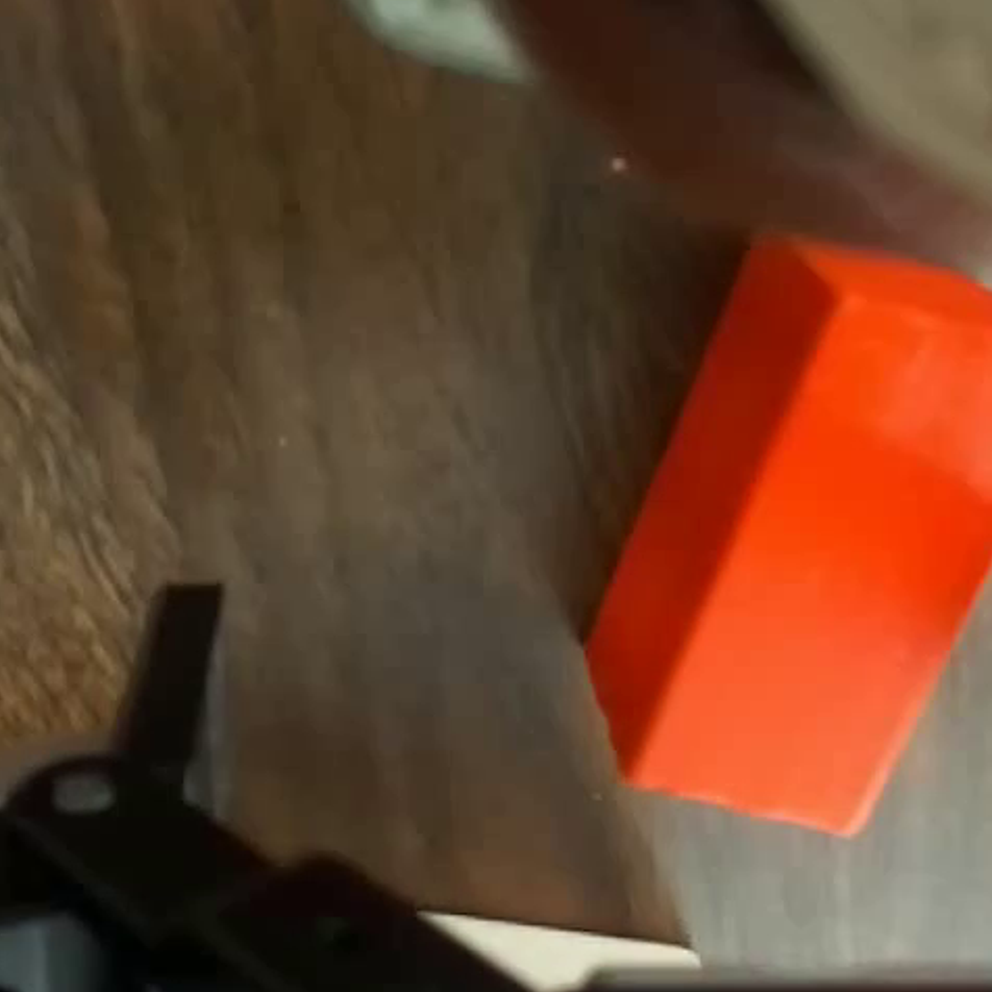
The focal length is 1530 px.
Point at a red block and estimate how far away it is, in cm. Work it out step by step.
Location: (830, 540)
Edge pixels: (654, 471), (975, 606)
Apparent size = sqrt((975 - 654)**2 + (606 - 471)**2) = 348 px
Actual size ~ 3.9 cm
Depth = focal length * actual size / apparent size = 1530 * 3.9 / 348 = 17.1 cm
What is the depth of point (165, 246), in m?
0.173
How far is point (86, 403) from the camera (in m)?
0.181
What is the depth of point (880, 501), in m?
0.158
